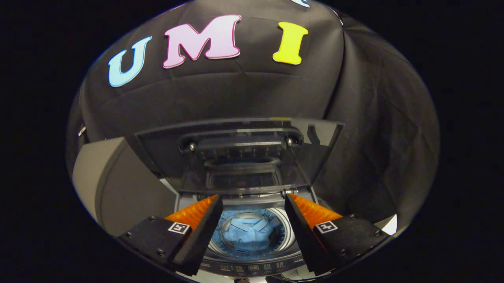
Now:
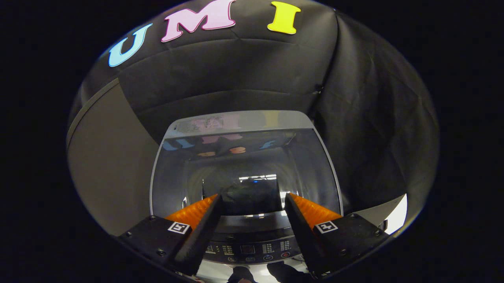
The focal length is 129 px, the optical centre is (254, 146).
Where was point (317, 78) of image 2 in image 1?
[318, 113]
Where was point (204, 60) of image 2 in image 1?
[208, 96]
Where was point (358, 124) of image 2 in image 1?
[355, 157]
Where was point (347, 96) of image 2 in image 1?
[346, 131]
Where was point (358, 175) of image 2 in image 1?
[353, 202]
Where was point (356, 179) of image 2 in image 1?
[351, 206]
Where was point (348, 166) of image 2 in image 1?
[344, 195]
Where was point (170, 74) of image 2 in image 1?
[173, 107]
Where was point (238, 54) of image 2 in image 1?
[242, 90]
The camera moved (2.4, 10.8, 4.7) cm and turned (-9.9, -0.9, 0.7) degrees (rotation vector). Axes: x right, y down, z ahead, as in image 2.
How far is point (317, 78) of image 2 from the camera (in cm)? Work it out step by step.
In image 1: (318, 113)
Lens distortion: too large to triangulate
Estimated depth ≈ 62.2 cm
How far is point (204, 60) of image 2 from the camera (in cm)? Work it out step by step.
In image 1: (208, 96)
Lens distortion: too large to triangulate
Estimated depth ≈ 43.8 cm
